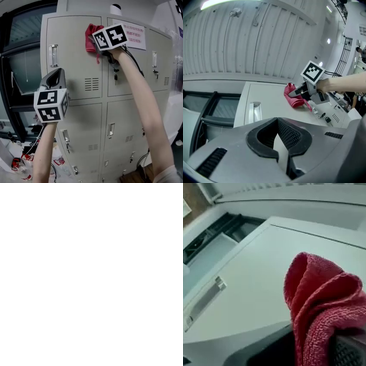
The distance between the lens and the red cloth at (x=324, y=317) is 0.07 m.
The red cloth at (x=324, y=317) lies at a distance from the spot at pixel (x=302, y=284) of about 0.03 m.
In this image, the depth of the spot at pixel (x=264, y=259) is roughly 0.21 m.
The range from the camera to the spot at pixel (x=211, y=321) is 0.19 m.
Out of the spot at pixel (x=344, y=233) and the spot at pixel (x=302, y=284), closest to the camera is the spot at pixel (x=302, y=284).
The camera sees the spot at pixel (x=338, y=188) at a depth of 0.97 m.
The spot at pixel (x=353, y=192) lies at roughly 0.83 m from the camera.
